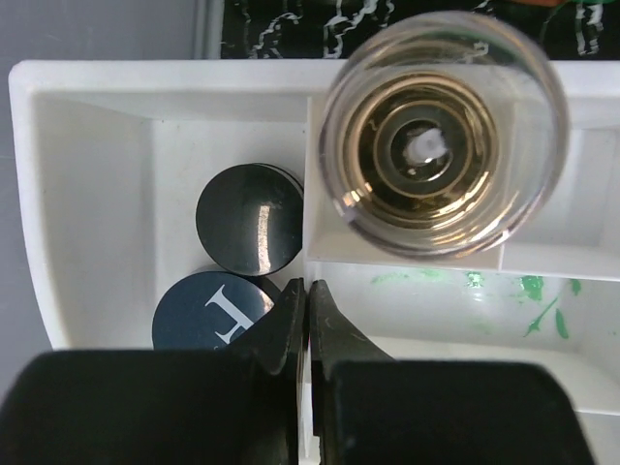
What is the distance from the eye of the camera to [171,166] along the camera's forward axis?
199 millimetres

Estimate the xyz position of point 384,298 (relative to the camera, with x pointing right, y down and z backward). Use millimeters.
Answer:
(39, 34, -203)

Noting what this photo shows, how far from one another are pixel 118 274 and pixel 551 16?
401 mm

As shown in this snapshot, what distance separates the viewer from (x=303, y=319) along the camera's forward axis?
10.7 cm

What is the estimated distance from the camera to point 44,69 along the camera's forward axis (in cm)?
14.3

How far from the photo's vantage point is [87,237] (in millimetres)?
176

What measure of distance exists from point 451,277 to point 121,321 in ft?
0.578

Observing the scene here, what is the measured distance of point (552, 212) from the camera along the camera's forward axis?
0.175 metres

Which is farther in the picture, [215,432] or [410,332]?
[410,332]

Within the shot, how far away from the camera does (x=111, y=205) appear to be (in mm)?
187

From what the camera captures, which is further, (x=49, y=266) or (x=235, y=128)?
(x=235, y=128)

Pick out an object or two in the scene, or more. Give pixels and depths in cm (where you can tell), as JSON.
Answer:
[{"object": "clear glass bottle", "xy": [443, 131]}, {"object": "white tray", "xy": [98, 194], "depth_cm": 17.9}]

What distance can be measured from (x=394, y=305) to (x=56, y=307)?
161 millimetres

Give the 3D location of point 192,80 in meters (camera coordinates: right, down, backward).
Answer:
(-0.043, -0.056, -0.135)

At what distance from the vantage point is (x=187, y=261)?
205 mm

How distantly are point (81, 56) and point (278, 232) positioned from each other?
0.696 feet

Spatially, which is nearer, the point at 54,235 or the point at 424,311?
the point at 54,235

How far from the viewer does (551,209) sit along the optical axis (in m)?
0.175
